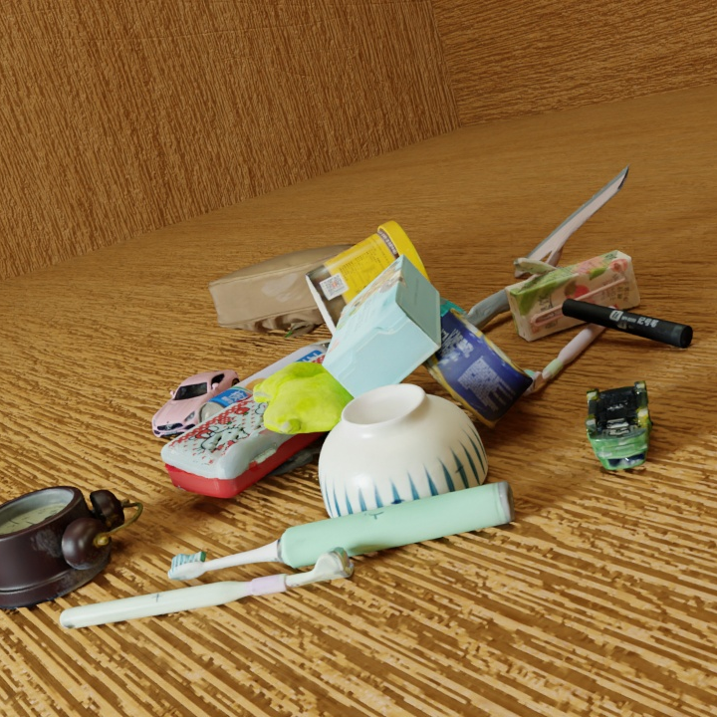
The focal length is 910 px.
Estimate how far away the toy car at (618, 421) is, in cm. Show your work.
Opposite edges: (618, 387), (618, 470)
Actual span ~ 5.6 cm
Span in the image = 470 - 387 = 83 px
Distance = focal length * actual span / span in the image = 910 * 5.6 / 83 = 61.4 cm
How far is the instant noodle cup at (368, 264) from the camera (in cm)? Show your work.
Opposite edges: (316, 304), (415, 246)
Actual span ~ 12.7 cm
Span in the image = sqrt((415 - 316)**2 + (304 - 246)**2) = 115 px
Distance = focal length * actual span / span in the image = 910 * 12.7 / 115 = 100.5 cm
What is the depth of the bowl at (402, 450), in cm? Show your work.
Opposite edges: (318, 478), (482, 441)
Actual span ~ 11.5 cm
Span in the image = sqrt((482 - 318)**2 + (478 - 441)**2) = 168 px
Distance = focal length * actual span / span in the image = 910 * 11.5 / 168 = 62.3 cm
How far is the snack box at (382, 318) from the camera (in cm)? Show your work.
Opposite edges: (335, 379), (434, 286)
Actual span ~ 10.9 cm
Span in the image = sqrt((434 - 335)**2 + (379 - 286)**2) = 136 px
Distance = focal length * actual span / span in the image = 910 * 10.9 / 136 = 72.9 cm
